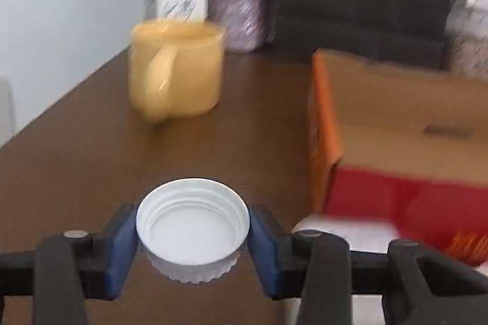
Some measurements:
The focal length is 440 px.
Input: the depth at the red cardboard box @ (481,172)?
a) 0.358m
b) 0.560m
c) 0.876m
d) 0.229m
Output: a
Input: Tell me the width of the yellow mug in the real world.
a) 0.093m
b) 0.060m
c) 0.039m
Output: a
